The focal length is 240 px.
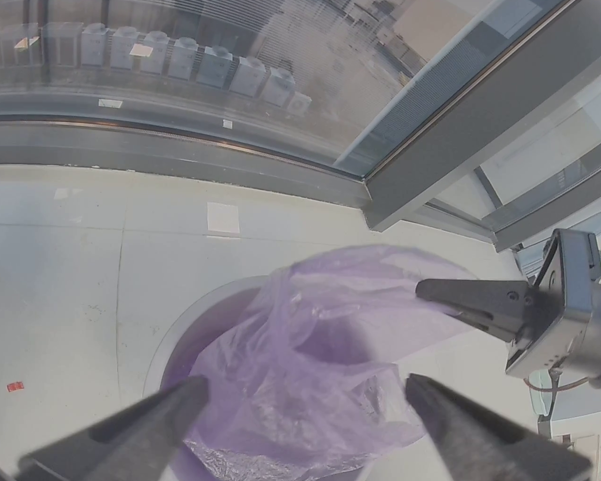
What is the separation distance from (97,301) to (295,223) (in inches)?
17.45

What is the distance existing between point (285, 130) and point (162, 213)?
335 millimetres

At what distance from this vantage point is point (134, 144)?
41.3 centimetres

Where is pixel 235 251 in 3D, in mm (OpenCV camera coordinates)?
(-129, 21, 477)

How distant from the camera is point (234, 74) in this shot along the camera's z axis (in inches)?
16.17

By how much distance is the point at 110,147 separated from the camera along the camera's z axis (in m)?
0.38

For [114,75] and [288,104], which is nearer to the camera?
[114,75]

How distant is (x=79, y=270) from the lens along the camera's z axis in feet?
1.02

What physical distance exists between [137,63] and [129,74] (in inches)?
1.12

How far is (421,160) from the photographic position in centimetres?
59.2

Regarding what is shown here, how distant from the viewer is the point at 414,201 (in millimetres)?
626

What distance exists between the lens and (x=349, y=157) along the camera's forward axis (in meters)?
0.67

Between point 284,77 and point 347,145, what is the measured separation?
25.6 centimetres

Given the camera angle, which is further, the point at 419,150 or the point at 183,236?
the point at 419,150

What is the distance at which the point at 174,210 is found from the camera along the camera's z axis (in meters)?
0.45

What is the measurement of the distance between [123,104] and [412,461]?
104.4 centimetres

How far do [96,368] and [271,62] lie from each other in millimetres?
596

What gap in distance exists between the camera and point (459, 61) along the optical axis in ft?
1.37

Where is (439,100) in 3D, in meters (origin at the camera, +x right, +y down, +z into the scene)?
(0.342, -0.352, 0.513)

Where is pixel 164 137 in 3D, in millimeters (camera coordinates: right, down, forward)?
(-286, -221, 455)

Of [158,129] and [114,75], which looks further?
[158,129]
